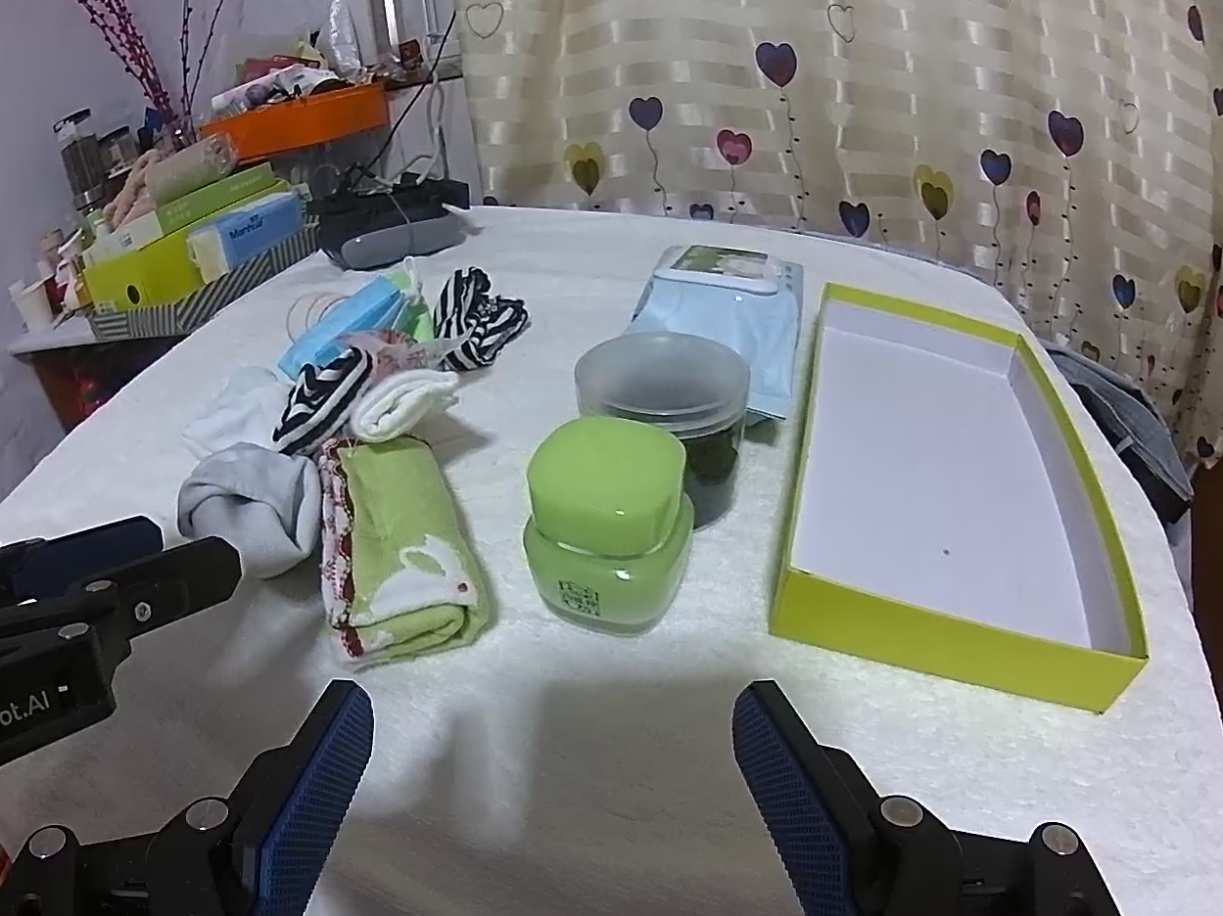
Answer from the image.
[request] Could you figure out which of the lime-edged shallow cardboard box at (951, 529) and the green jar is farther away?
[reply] The lime-edged shallow cardboard box.
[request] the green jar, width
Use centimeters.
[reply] Approx. 5.3cm.
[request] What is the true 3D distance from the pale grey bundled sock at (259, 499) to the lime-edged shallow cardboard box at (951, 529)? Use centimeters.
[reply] Approx. 28.3cm.
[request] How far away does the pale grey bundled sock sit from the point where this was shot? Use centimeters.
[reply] Approx. 20.0cm.
